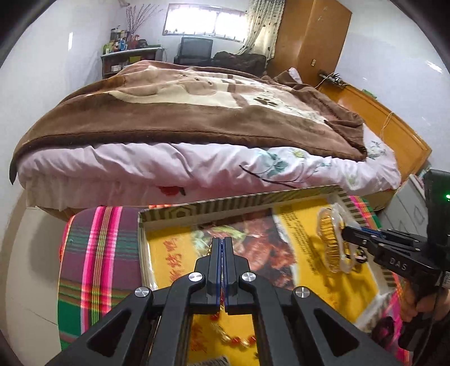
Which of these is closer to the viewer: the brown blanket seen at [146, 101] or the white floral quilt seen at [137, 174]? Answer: white floral quilt
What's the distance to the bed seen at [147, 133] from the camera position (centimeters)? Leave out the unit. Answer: 37.1
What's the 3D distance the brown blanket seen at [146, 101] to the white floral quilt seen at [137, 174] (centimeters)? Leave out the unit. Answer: 33.6
